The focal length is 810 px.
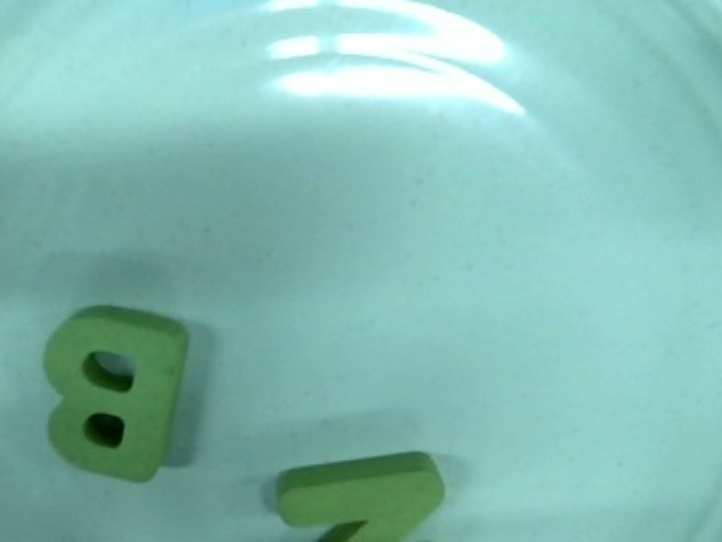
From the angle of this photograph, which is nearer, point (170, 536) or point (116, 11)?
point (116, 11)

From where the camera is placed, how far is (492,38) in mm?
142

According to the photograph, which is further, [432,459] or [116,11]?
[432,459]

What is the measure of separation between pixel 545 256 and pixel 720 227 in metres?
0.030

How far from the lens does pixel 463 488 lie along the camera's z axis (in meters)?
0.159

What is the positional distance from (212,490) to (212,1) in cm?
9.0

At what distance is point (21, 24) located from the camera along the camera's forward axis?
13.1 centimetres

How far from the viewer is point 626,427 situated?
6.23 inches

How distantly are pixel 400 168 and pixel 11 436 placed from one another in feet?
0.292

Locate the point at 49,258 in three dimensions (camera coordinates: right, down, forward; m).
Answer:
(-0.057, -0.003, 0.143)

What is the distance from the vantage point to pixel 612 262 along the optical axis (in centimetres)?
15.2

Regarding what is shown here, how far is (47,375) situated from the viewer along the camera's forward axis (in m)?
0.142

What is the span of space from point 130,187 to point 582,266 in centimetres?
8.2

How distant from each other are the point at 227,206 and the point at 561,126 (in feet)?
0.193

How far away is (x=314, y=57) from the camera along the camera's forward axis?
0.461ft

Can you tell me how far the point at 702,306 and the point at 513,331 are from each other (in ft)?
0.109

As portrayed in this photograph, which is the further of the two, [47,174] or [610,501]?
[610,501]

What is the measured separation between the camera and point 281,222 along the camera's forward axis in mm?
146

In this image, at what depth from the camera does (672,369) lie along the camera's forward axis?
156 millimetres

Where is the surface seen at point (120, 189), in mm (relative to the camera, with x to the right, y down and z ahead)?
(-43, -15, 142)

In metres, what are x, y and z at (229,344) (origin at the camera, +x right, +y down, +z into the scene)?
(-0.025, 0.014, 0.149)
